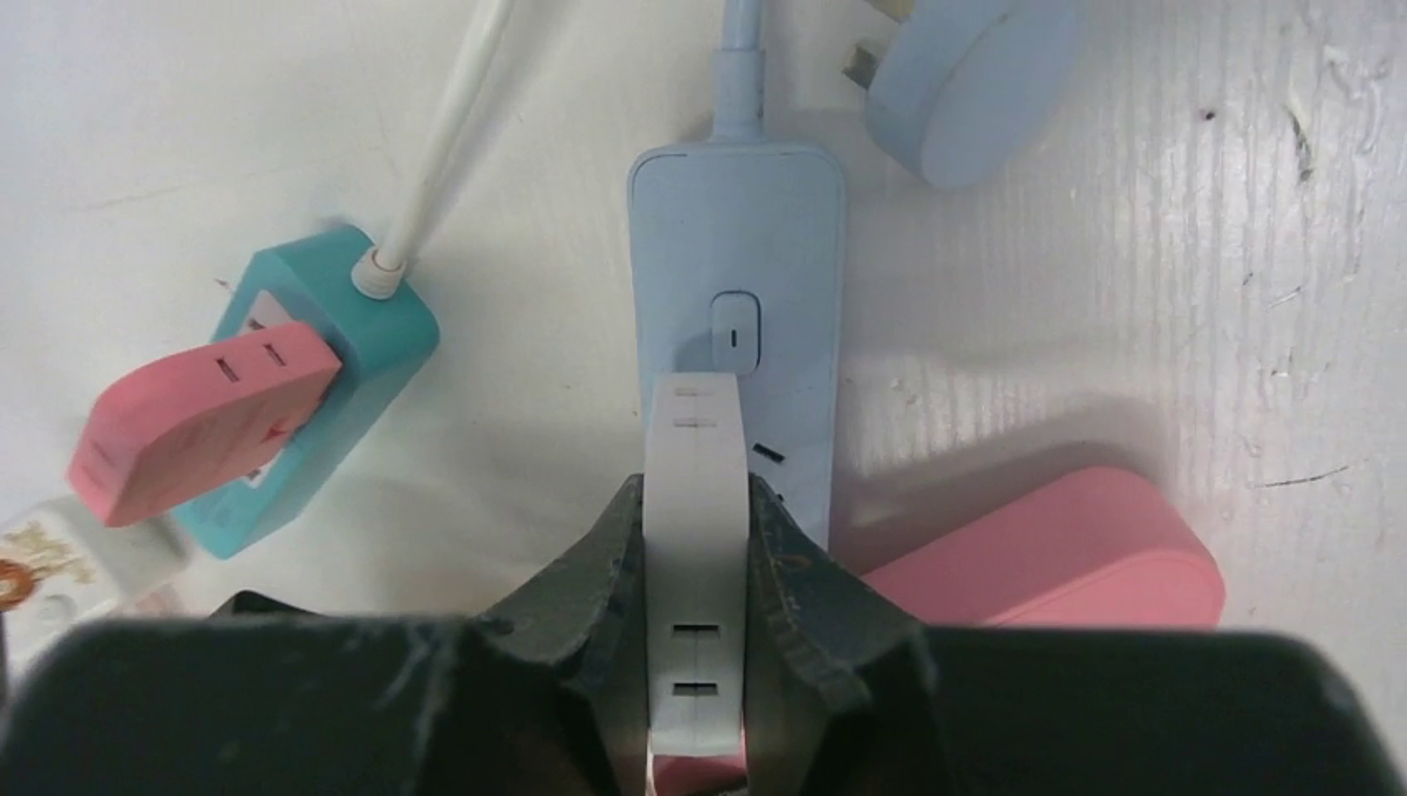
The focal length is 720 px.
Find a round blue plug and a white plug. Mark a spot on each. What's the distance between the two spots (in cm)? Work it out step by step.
Round blue plug: at (971, 75), depth ≈ 11.9 cm
White plug: at (697, 481), depth ≈ 11.8 cm
Gap in the image plane ≈ 8.2 cm
Depth gap = 11.9 - 11.8 = 0.1 cm
Total distance = √(gap in the image plane² + depth gap²) = √(8.2² + 0.1²) = 8.2 cm
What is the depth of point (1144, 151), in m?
0.137
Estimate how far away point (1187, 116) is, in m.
0.132
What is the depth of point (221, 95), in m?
0.231
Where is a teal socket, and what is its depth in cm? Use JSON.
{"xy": [369, 373], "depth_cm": 21.2}
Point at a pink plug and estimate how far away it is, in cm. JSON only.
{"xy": [199, 423], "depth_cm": 17.3}
